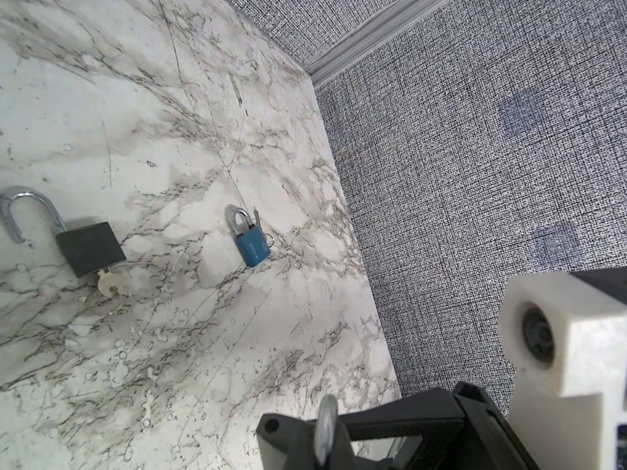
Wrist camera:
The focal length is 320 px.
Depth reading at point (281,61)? 61.4 centimeters
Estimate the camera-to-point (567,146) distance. 56.2 centimeters
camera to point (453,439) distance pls 14.0 centimeters
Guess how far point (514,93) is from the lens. 60.1 centimeters
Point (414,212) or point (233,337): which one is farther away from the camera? point (414,212)
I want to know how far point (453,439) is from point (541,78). 66.0 centimeters
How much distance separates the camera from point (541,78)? 58.3 centimeters
